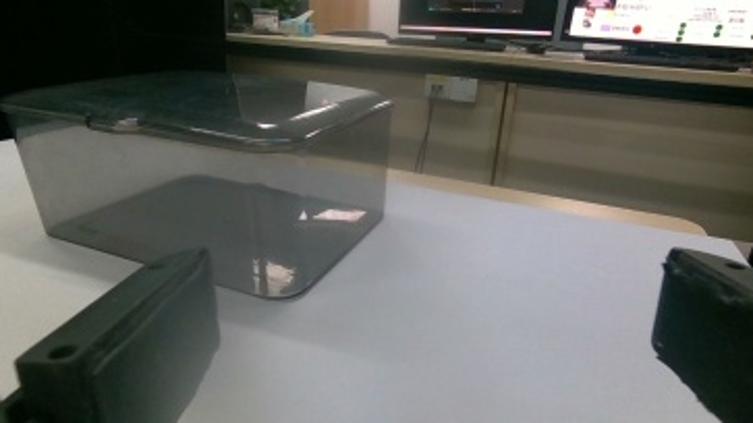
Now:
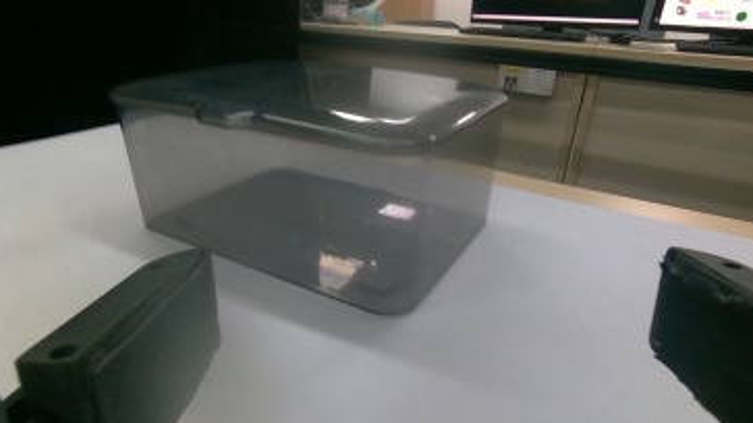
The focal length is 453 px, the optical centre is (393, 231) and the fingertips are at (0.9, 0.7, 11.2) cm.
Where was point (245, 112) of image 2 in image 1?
[132, 118]
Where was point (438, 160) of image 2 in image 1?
[314, 157]
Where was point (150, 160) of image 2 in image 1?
[46, 168]
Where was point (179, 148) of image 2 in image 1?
[73, 155]
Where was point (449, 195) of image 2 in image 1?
[333, 190]
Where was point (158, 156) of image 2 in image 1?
[54, 164]
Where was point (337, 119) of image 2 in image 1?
[218, 121]
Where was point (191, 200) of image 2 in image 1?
[91, 205]
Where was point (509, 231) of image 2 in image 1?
[404, 223]
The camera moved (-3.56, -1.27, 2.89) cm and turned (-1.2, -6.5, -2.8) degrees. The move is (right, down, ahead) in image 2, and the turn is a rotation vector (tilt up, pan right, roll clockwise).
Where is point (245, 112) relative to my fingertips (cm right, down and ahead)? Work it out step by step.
In image 1: (132, 118)
Lens distortion: small
Without the rotation = (132, 118) rotated by (1.2, 6.5, 2.8) degrees = (201, 104)
Parallax in x = 201 − 245 = -44 px
Pixels from centre = 201 − 393 = -192 px
Depth = (focal length × move right − pixels from centre × move ahead) / parallax = (453 × (-3.56) − (-192) × 2.89) / (-44) = (-1612.68 − (-554.88)) / (-44) = -1057.8 / (-44) = 24.0 cm
Right of the camera = (x − centre x) × depth / focal length = (245 − 393) × 24.0 / 453 = -7.8 cm
Down from the camera = (y − centre y) × depth / focal length = (112 − 231) × 24.0 / 453 = -6.3 cm
From the fingertips = (right, down, depth) − fingertips = (-7.8, -6.3, 24.0) − (0.9, 0.7, 11.2) = (-8.7, -7.0, 12.8) cm
If I closed now, would that point be between the fingertips? no
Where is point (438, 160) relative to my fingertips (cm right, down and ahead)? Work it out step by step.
In image 1: (314, 157)
Lens distortion: small
Without the rotation = (314, 157) rotated by (1.2, 6.5, 2.8) degrees = (370, 146)
Parallax in x = 370 − 438 = -68 px
Pixels from centre = 370 − 393 = -23 px
Depth = (focal length × move right − pixels from centre × move ahead) / parallax = (453 × (-3.56) − (-23) × 2.89) / (-68) = (-1612.68 − (-66.47)) / (-68) = -1546.21 / (-68) = 22.7 cm
Right of the camera = (x − centre x) × depth / focal length = (438 − 393) × 22.7 / 453 = 2.3 cm
Down from the camera = (y − centre y) × depth / focal length = (160 − 231) × 22.7 / 453 = -3.6 cm
From the fingertips = (right, down, depth) − fingertips = (2.3, -3.6, 22.7) − (0.9, 0.7, 11.2) = (1.4, -4.3, 11.5) cm
If I closed now, would that point be between the fingertips? no
